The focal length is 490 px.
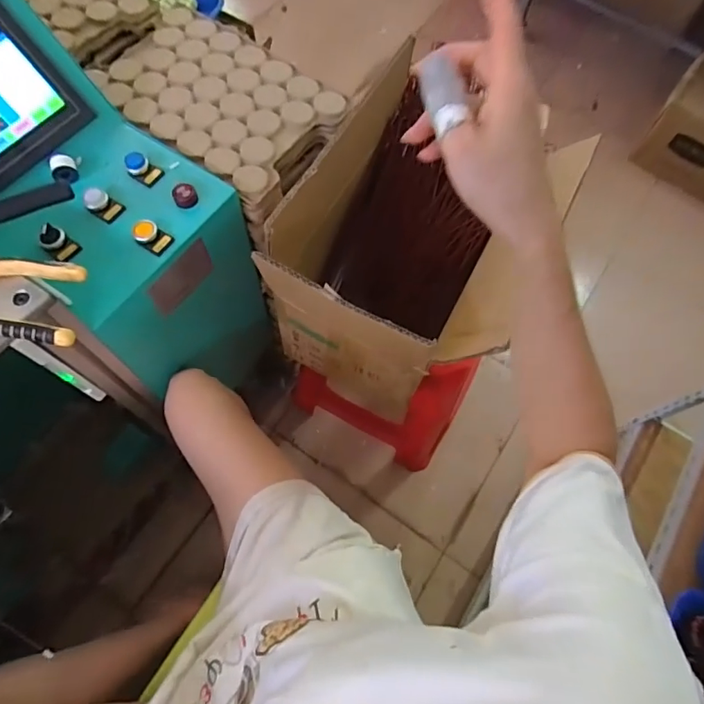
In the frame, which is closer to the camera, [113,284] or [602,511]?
[602,511]

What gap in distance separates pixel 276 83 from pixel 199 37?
15.4 cm

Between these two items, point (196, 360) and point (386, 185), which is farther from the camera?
point (196, 360)

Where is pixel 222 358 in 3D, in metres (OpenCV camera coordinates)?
(-0.233, 0.012, 0.882)

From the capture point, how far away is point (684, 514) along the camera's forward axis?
574 millimetres

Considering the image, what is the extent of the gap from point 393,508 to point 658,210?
4.182ft

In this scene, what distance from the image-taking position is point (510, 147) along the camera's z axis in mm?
290

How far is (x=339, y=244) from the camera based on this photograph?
0.753 metres

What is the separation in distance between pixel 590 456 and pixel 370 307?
454mm

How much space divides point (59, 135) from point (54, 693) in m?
0.691

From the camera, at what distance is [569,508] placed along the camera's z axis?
314 millimetres

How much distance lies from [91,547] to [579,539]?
3.727 feet

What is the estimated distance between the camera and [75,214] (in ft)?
1.979

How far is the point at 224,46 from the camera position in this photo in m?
0.764

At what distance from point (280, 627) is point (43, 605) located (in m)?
0.832

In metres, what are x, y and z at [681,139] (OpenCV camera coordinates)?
(0.994, -0.641, 1.483)

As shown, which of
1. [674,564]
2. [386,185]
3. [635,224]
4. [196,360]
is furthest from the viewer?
[635,224]

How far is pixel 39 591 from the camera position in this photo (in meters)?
1.015

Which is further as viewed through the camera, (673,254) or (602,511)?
(673,254)

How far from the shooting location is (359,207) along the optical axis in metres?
0.732

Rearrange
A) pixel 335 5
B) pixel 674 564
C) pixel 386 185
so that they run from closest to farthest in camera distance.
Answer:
pixel 674 564 → pixel 386 185 → pixel 335 5

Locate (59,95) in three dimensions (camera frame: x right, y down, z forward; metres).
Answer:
(-0.369, -0.323, 0.619)

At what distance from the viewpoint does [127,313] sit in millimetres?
599
